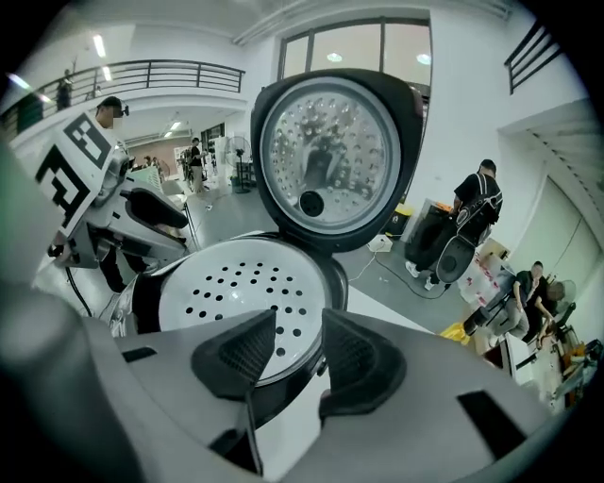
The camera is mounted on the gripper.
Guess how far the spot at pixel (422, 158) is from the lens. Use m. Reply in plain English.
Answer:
The distance between the lens and the spot at pixel (422, 158) is 1.73m.
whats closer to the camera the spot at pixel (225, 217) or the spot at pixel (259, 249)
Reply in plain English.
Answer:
For the spot at pixel (225, 217) versus the spot at pixel (259, 249), closer to the camera is the spot at pixel (259, 249).
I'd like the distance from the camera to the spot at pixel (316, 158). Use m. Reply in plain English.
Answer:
Looking through the camera, the spot at pixel (316, 158) is about 0.20m away.
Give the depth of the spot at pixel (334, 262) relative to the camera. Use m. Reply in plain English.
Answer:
From where the picture was taken, the spot at pixel (334, 262) is about 0.26m away.
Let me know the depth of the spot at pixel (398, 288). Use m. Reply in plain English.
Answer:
The distance between the camera and the spot at pixel (398, 288) comes out to 1.37m.
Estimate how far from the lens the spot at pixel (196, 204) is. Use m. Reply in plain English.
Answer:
Looking through the camera, the spot at pixel (196, 204) is about 2.92m away.
